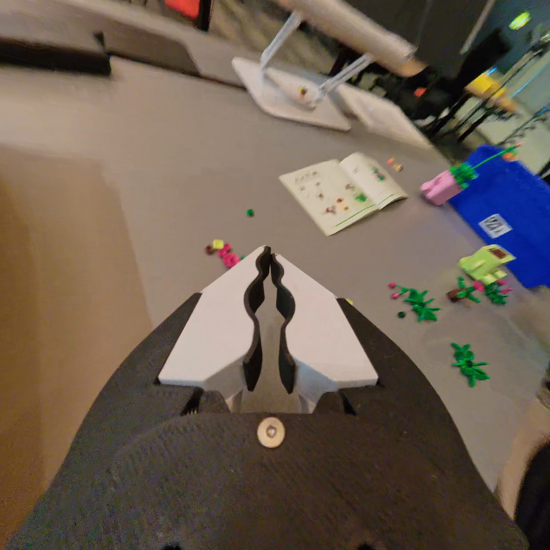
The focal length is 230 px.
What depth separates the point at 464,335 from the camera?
294 millimetres

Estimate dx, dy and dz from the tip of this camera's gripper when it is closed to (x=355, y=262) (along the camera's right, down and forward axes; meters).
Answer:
(0.098, -0.001, 0.127)

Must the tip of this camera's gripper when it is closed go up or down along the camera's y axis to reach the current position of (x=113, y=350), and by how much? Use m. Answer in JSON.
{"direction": "down", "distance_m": 0.061}

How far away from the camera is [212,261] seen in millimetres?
201

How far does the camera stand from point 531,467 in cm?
24.1

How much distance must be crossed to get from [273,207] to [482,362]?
0.973 ft

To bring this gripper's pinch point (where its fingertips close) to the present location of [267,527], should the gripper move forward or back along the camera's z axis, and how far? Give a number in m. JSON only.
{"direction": "back", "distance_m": 0.114}

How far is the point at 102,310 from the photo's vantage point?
0.150 metres

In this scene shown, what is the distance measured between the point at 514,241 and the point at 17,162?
0.706 meters

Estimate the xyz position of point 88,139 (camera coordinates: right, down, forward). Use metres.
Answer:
(-0.171, -0.124, 0.211)

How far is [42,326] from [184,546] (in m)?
0.155

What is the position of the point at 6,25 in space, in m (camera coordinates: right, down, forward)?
(-0.243, -0.226, 0.209)

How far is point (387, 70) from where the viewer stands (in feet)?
7.751

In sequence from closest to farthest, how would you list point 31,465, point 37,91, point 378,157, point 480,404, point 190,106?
point 31,465 < point 37,91 < point 480,404 < point 190,106 < point 378,157

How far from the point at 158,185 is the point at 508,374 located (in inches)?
18.14

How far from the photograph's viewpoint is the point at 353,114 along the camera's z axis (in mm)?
553

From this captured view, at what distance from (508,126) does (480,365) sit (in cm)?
649.4

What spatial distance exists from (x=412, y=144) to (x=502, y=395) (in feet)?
2.035

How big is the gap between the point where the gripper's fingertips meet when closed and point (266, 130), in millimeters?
284

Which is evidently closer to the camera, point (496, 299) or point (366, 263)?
point (366, 263)

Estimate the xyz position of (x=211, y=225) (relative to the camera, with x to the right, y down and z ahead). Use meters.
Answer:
(-0.060, -0.047, 0.220)

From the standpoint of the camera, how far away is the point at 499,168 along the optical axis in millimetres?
429

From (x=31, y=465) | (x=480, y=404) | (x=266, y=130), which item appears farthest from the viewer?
(x=266, y=130)

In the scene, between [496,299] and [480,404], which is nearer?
[480,404]

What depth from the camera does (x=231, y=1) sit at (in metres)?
2.935

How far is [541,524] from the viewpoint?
0.670ft

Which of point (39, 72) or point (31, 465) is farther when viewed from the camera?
point (39, 72)
